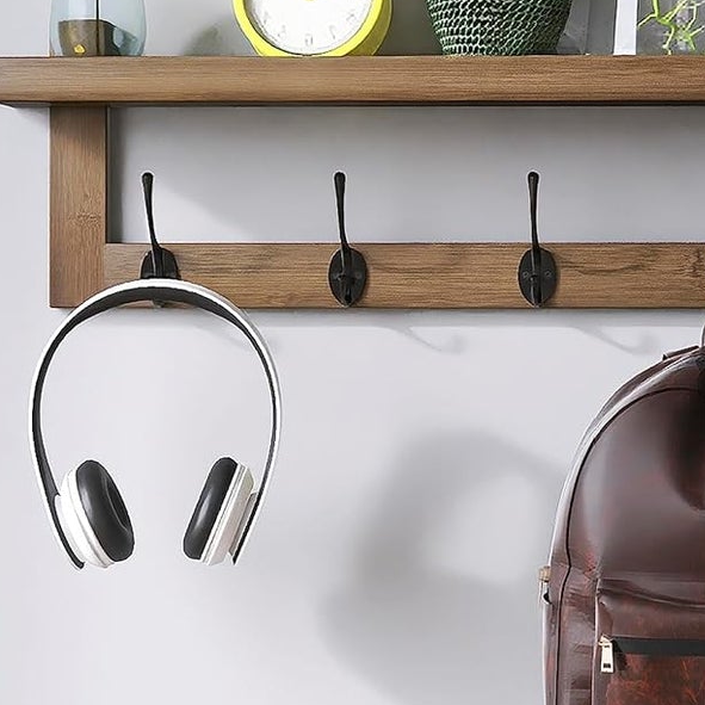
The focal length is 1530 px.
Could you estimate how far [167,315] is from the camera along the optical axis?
4.32 ft

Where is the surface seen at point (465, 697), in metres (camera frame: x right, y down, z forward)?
(0.09, 0.28, 1.24)

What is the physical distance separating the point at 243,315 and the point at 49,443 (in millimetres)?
211

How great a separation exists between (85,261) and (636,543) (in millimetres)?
522

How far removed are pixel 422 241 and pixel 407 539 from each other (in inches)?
9.8

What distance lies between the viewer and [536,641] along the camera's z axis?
48.9 inches

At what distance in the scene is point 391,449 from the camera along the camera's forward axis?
1.28m

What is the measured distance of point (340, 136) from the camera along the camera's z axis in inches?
51.9

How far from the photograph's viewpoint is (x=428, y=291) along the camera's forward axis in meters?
1.27

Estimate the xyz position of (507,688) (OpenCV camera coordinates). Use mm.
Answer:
(126, 277, 1241)

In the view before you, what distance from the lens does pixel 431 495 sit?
127 cm

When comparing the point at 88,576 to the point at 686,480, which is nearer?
the point at 686,480

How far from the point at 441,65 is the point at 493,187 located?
135 millimetres

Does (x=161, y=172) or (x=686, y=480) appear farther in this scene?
(x=161, y=172)

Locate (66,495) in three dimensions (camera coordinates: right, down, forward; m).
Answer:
(-0.21, 0.11, 1.17)

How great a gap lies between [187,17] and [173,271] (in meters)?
0.21

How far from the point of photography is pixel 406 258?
128 cm

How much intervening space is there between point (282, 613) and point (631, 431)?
346mm

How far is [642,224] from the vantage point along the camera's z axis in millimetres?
1272

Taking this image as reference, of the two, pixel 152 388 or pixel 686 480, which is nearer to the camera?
pixel 686 480

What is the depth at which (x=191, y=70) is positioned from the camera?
1234 mm
